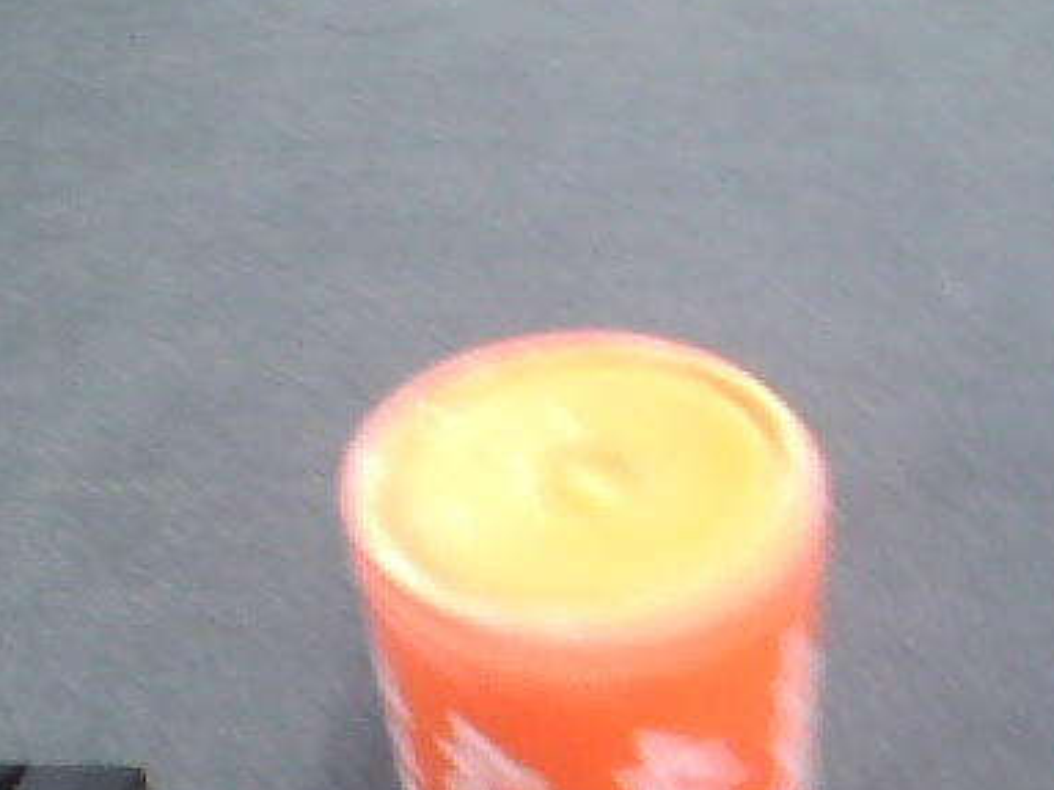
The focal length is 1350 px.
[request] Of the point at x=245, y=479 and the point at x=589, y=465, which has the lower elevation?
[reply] the point at x=245, y=479
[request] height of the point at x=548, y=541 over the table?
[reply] 78mm
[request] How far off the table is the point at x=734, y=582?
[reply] 78mm
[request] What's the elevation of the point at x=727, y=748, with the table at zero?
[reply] 61mm
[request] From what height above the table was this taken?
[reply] 159mm
